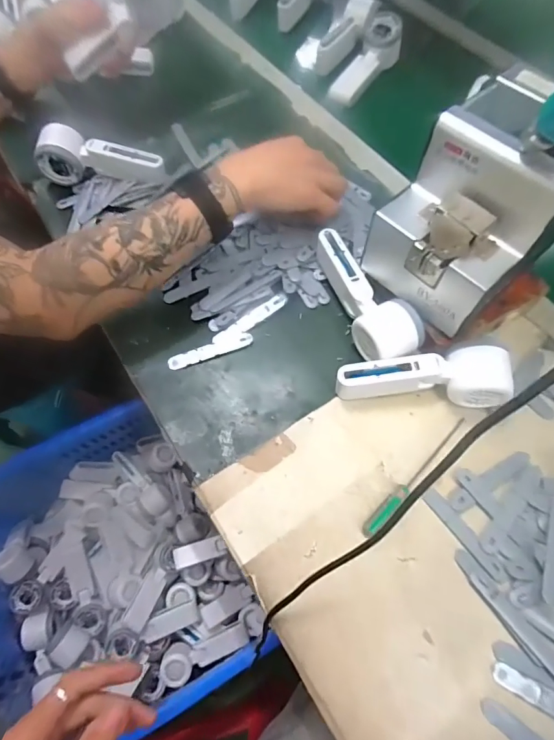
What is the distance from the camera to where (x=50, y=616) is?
0.75 m

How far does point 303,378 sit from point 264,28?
651 mm

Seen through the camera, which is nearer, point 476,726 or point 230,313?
point 476,726

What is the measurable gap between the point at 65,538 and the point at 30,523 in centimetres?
10.9

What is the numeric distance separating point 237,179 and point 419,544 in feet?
1.25

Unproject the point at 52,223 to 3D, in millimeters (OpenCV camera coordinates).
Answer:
(-288, -188, 529)

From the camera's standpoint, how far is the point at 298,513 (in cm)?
37.3

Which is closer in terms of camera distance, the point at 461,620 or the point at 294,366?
the point at 461,620

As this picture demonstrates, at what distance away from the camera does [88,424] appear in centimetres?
71.4

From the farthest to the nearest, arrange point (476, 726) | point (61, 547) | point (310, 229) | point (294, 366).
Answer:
point (61, 547) > point (310, 229) > point (294, 366) > point (476, 726)

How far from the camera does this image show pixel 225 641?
768mm

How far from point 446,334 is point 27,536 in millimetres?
856

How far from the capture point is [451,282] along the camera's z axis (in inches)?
14.08

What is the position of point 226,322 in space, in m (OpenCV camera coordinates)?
(-0.056, -0.053, 0.462)

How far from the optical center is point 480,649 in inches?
13.05

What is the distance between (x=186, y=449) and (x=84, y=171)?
15.61 inches

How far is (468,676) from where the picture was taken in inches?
12.72

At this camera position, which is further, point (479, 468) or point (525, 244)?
point (479, 468)

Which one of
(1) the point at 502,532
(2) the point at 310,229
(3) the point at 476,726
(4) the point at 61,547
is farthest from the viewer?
(4) the point at 61,547

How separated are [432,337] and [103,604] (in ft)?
2.51

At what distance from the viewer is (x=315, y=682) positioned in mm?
327

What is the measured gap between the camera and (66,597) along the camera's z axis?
78.0cm

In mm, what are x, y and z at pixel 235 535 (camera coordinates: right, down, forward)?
(-38, 149, 371)
